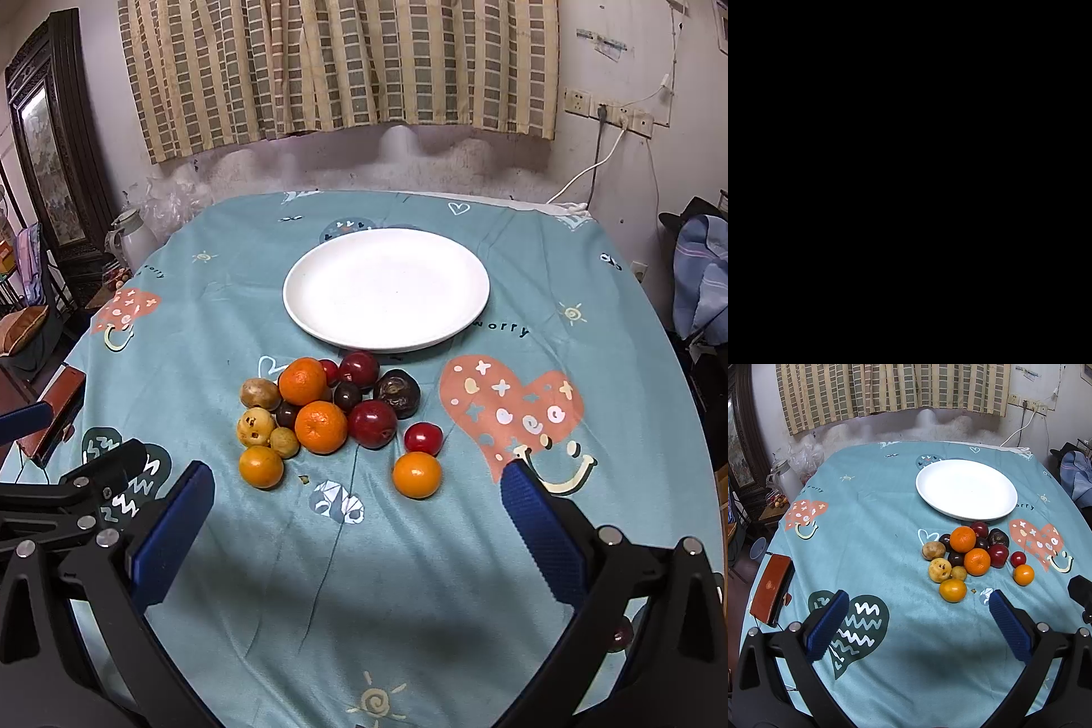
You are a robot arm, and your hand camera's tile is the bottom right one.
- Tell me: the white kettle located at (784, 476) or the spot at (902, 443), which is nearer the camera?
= spot at (902, 443)
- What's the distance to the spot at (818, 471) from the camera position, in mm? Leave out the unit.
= 527
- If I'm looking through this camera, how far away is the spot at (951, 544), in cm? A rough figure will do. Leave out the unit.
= 28
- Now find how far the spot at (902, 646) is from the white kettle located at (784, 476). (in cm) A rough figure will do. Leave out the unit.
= 102
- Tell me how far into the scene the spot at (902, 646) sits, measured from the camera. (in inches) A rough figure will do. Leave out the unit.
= 9
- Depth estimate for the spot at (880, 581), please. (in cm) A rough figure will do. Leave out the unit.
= 28
